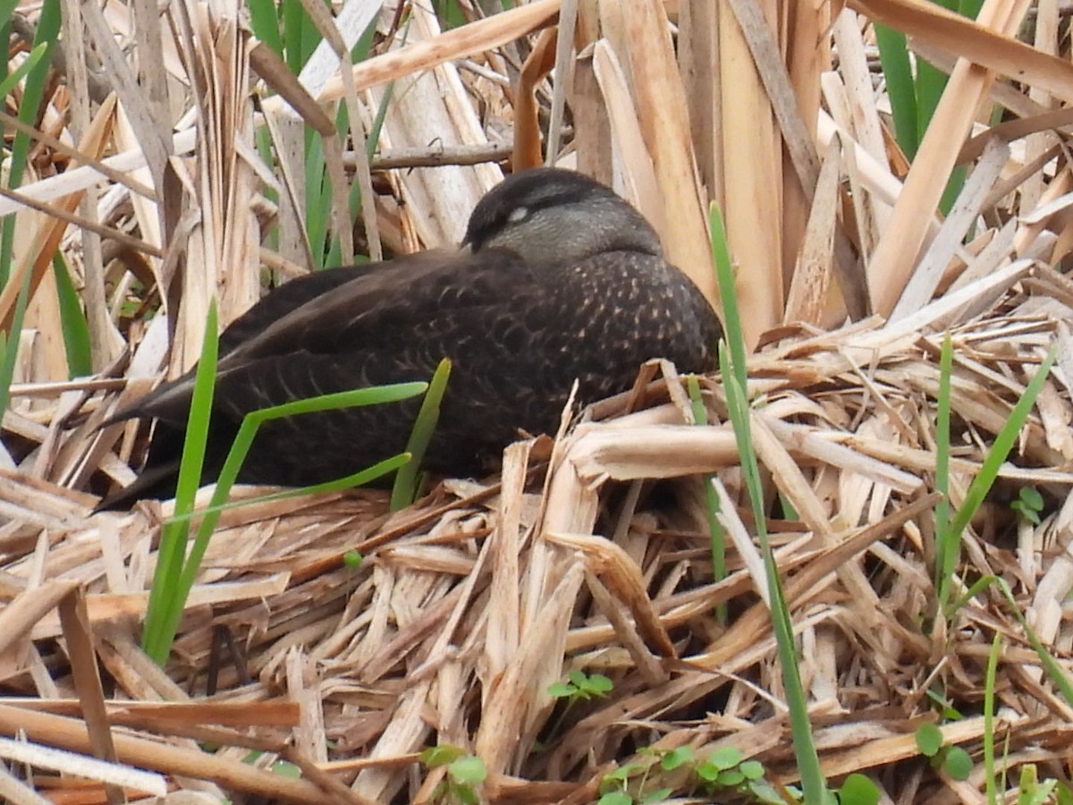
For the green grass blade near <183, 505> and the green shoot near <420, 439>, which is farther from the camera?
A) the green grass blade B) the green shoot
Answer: B
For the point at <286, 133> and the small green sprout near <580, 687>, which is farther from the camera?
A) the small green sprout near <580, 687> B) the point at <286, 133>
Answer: B
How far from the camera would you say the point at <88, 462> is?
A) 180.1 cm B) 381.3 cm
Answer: A
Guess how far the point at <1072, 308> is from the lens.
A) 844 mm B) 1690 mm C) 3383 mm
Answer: B
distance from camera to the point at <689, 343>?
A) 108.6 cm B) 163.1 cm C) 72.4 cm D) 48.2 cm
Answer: B
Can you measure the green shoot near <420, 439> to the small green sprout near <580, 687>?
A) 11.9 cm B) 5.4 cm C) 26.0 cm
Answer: C
